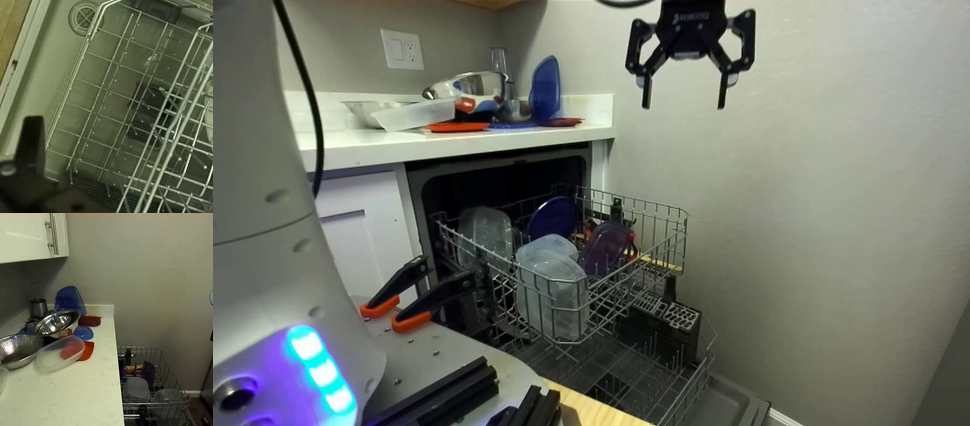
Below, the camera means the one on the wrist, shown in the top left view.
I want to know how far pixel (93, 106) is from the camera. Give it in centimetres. approx. 99.5 centimetres
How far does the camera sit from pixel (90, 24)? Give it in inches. approx. 38.1 inches
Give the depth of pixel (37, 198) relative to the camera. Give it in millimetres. approx. 96 millimetres
